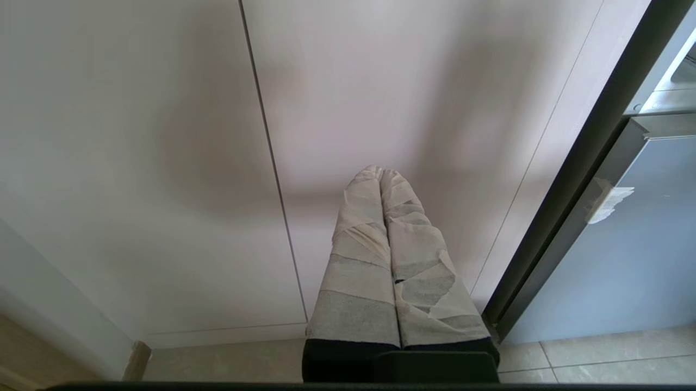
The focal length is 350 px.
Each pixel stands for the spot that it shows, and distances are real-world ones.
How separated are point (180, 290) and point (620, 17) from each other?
3.109ft

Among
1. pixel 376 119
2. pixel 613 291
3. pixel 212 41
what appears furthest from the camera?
pixel 613 291

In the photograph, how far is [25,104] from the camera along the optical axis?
1.571ft

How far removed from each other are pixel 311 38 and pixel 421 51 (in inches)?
5.88

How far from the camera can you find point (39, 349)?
2.231ft

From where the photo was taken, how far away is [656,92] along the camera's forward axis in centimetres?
54.6

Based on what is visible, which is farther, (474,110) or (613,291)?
(613,291)

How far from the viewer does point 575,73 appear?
0.527m

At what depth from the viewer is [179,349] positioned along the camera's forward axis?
109.5 cm

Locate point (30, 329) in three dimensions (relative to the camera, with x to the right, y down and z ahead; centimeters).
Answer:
(-56.8, 24.2, 66.4)

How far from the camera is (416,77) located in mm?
510

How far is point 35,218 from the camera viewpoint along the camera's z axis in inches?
24.38

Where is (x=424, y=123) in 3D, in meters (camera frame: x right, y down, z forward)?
(0.134, -0.121, 0.568)

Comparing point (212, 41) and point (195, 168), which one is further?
point (195, 168)

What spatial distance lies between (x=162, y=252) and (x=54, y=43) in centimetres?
41.7

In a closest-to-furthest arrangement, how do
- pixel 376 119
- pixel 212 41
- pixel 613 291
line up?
pixel 212 41
pixel 376 119
pixel 613 291

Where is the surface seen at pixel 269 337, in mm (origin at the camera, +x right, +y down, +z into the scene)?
(-217, 423, 1081)

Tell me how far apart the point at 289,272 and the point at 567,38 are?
68.4 cm

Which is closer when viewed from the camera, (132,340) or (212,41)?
(212,41)

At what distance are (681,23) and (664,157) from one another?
19.5 centimetres

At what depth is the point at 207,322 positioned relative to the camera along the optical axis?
96.1cm

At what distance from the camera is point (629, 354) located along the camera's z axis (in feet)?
3.491

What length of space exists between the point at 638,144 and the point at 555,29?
0.763ft
